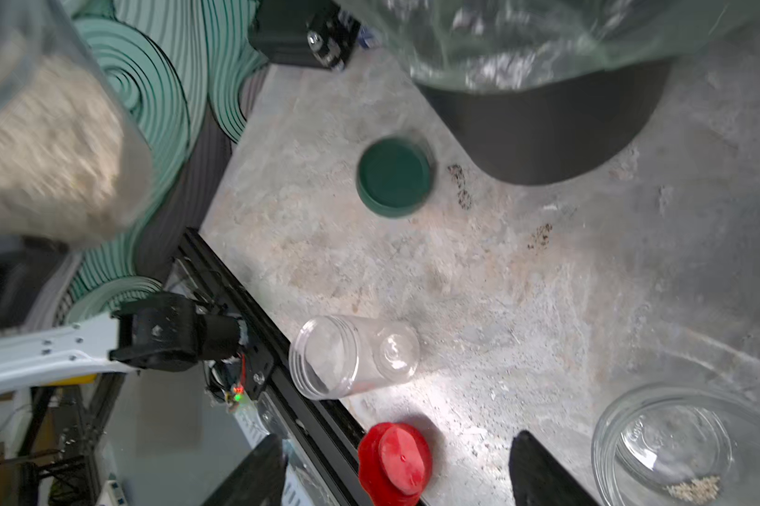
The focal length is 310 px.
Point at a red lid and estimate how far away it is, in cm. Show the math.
Location: (392, 450)
Edges: (359, 468), (431, 468)
Size in the image = 431 - 359 = 72 px
Physical size ~ 7.3 cm
Distance = focal length * physical size / size in the image = 310 * 7.3 / 72 = 31.4 cm
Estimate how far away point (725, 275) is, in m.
0.219
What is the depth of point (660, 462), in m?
0.220
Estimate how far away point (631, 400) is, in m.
0.234
